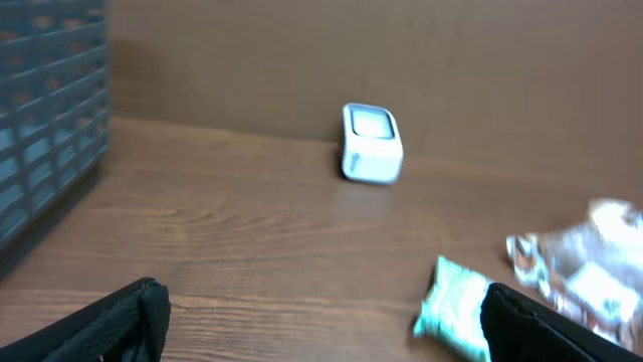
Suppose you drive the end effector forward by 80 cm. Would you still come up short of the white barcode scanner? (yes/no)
no
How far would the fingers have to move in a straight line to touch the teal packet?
about 23.4 cm
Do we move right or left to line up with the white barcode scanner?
right
